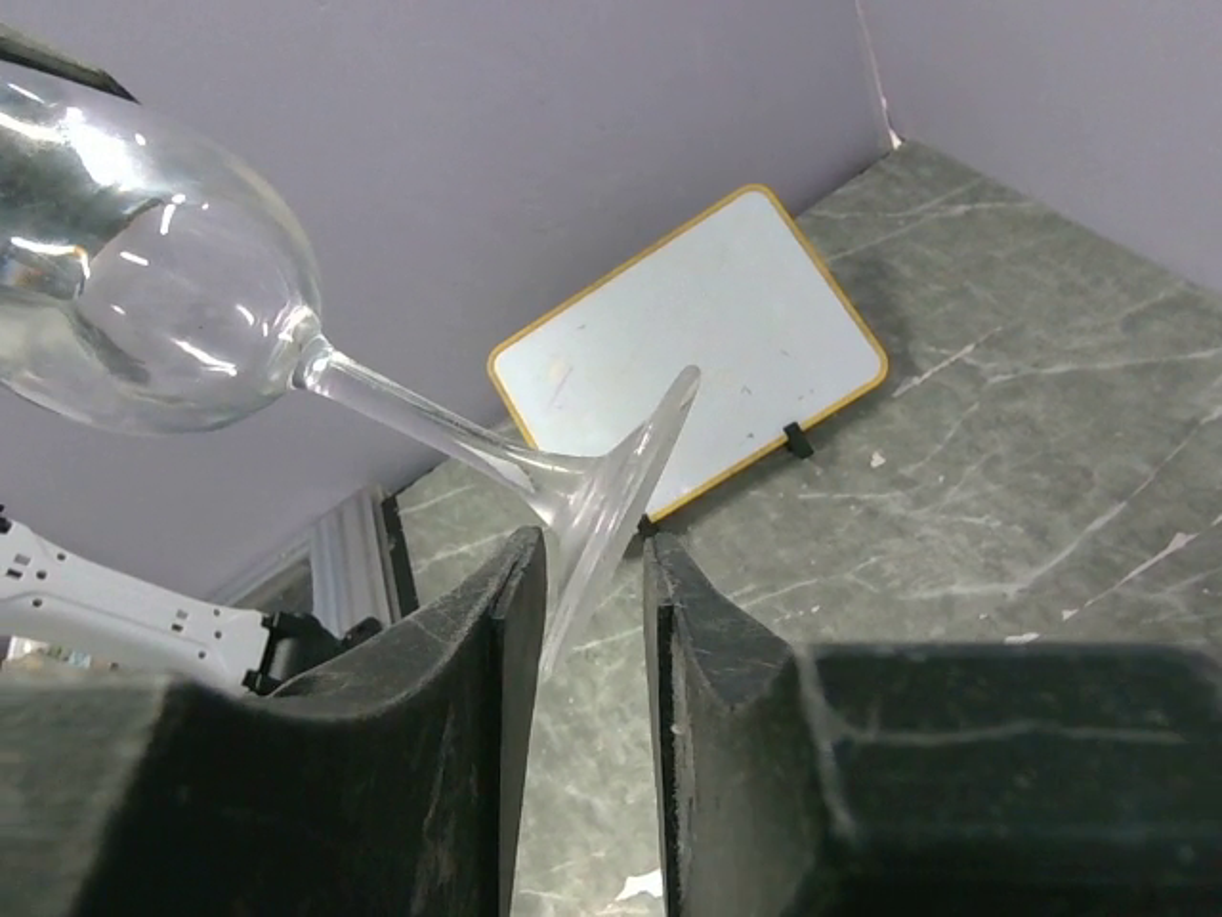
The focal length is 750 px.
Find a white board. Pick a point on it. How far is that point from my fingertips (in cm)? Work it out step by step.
Where the fingertips would meet: at (609, 538), depth ≈ 14.9 cm
White board: at (736, 297), depth ≈ 65.2 cm
Forward = object depth - fingertip depth = 65.2 - 14.9 = 50.3 cm
Right of the fingertips ≈ 9.9 cm
Down from the fingertips ≈ -15.2 cm
Distance = √(forward² + right² + down²) = √(50.3² + 9.9² + (-15.2)²) = 53.5 cm
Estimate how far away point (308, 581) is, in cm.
87.0
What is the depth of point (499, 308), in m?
0.81
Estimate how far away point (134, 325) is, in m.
0.16
